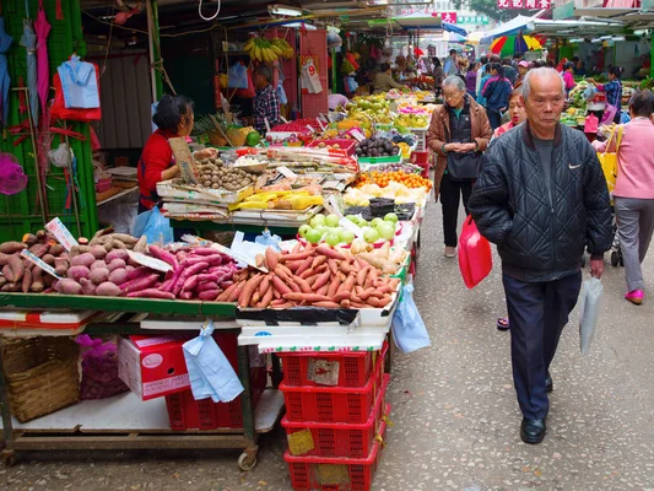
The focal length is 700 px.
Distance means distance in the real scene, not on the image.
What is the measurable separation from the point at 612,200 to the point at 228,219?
428cm

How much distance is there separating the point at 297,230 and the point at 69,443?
2.30 m

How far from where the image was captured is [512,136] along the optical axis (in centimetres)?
386

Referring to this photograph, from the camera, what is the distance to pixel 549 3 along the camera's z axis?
4217 centimetres

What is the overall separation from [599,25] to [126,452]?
19120mm

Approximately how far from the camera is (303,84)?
13612 mm

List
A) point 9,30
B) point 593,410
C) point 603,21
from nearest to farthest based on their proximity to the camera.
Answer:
point 593,410 < point 9,30 < point 603,21

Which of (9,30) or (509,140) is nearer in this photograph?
(509,140)

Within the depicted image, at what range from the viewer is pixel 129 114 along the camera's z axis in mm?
9595

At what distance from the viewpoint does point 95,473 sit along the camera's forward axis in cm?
390

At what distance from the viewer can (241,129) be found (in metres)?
9.34

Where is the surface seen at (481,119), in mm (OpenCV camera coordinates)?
(1656, -1347, 7435)

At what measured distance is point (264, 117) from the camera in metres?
11.2

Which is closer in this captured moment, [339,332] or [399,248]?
[339,332]

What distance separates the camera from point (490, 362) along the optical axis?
17.1 feet

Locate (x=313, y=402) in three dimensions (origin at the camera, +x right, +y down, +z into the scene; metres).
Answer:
(-0.07, 0.79, 3.52)

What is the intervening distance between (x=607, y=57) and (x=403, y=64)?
7.94 m

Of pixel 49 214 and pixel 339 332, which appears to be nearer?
pixel 339 332

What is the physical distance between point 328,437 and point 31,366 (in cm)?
199

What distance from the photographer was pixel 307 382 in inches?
138

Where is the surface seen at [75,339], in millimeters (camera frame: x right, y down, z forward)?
(-1480, 552, 4099)

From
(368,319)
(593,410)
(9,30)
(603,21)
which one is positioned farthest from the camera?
(603,21)

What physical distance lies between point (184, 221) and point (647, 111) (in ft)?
13.8
